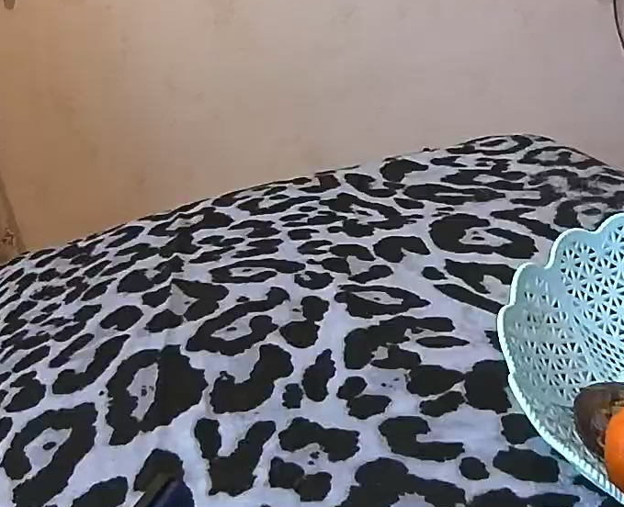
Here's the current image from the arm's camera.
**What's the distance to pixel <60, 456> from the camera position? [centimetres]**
I'd estimate 29.5 cm.

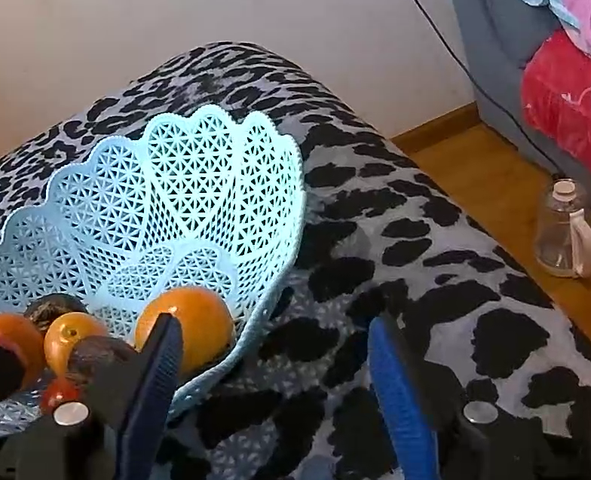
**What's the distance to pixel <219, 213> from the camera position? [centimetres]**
I'd estimate 27.1 cm.

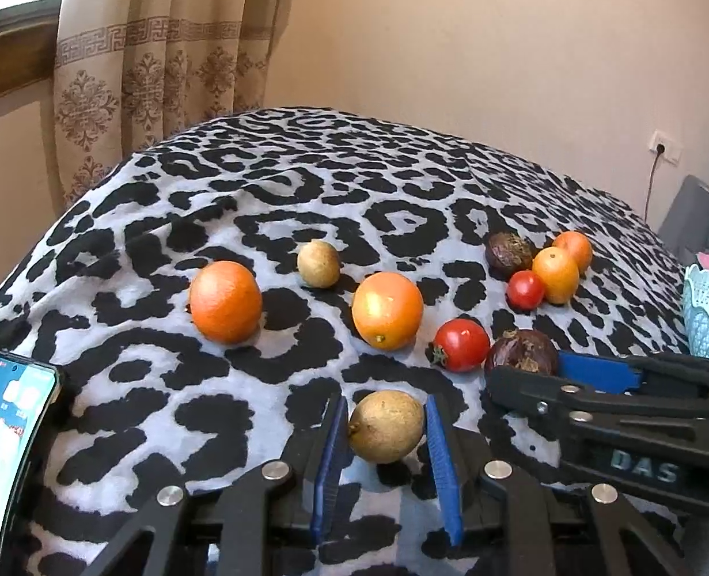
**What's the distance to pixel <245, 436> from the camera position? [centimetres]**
I'd estimate 13.1 cm.

